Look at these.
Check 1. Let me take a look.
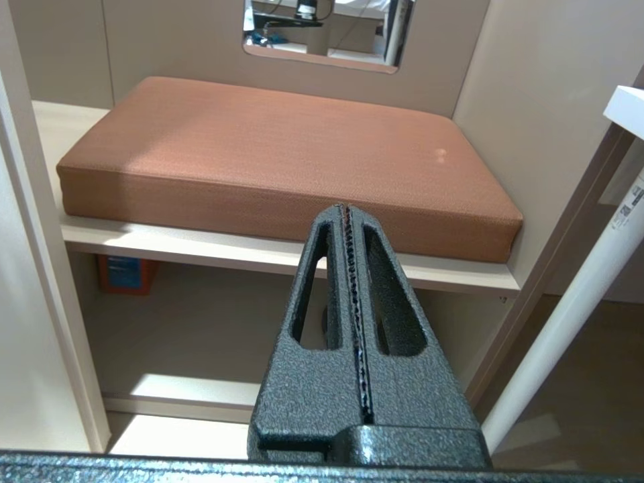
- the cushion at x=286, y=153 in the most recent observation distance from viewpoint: 69.9 cm
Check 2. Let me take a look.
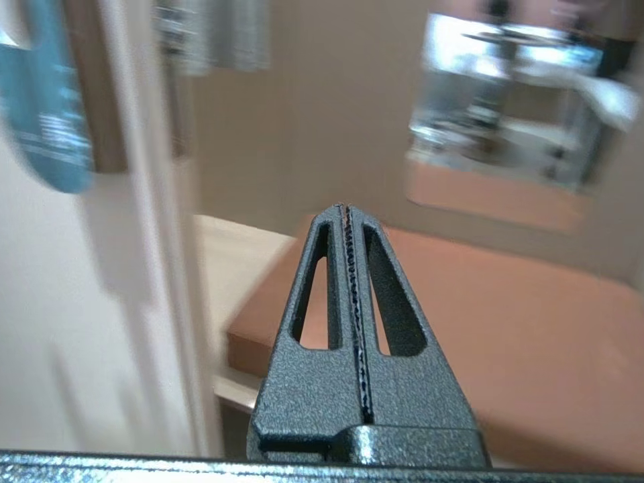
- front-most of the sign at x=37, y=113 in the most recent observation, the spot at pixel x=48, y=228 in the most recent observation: the sign at x=37, y=113 in the most recent observation
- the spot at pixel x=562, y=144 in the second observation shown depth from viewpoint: 80.4 cm
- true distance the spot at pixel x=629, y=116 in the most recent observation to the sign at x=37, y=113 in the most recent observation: 86.0 cm
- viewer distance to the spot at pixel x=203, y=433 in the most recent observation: 59.7 cm
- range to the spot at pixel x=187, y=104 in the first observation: 81.6 cm
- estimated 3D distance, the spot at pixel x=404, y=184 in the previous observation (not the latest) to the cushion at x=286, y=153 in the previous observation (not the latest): 19.5 cm
